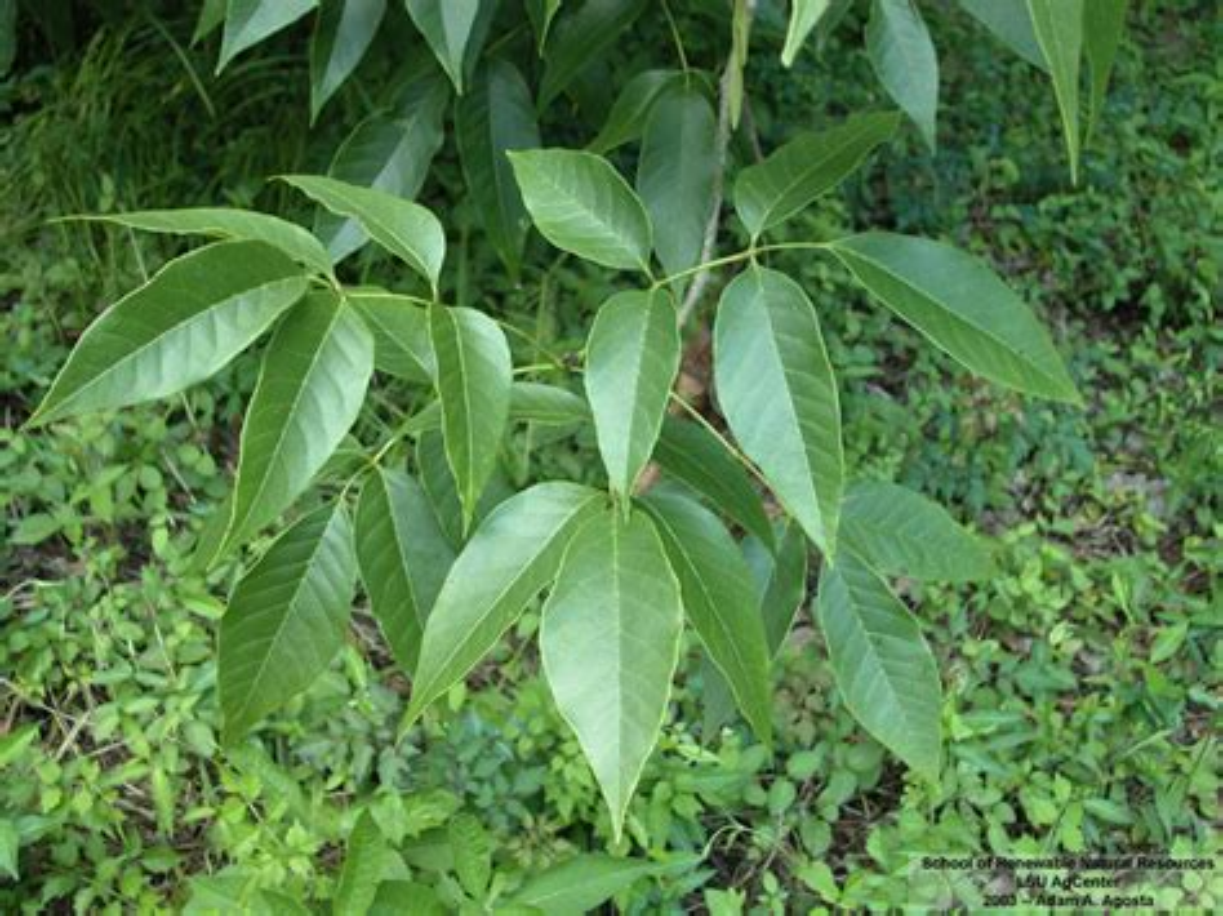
[request] If I'm looking through this camera, how far away is the green leaflet located at column 612, row 648? Answer in a sentence.
[reply] From the lens, the green leaflet located at column 612, row 648 is about 27.6 inches away.
[request] Camera-to-surface at column 318, row 540 range? Answer in a sentence.
[reply] In this image, the depth of the surface at column 318, row 540 is roughly 31.7 inches.
[request] How far away does the surface at column 607, row 697 sit from the point where this was shot? Answer in a sentence.
[reply] The surface at column 607, row 697 sits 27.2 inches from the camera.
[request] Kindly provide the distance between the green leaflet located at column 612, row 648 and the surface at column 318, row 540. Answer in a sentence.
[reply] The straight-line distance between the green leaflet located at column 612, row 648 and the surface at column 318, row 540 is 6.2 inches.
[request] Now find how far the surface at column 636, row 669 is from the surface at column 984, row 318. Answer in a sentence.
[reply] The surface at column 984, row 318 and the surface at column 636, row 669 sit about 8.0 inches from each other.
[request] Need depth of the surface at column 636, row 669 from the camera. Answer in a sentence.
[reply] From the lens, the surface at column 636, row 669 is about 27.3 inches away.
[request] how far away is the surface at column 984, row 318 from the camera in this shot
Answer in a sentence.
[reply] The surface at column 984, row 318 lies at roughly 30.9 inches from the camera.
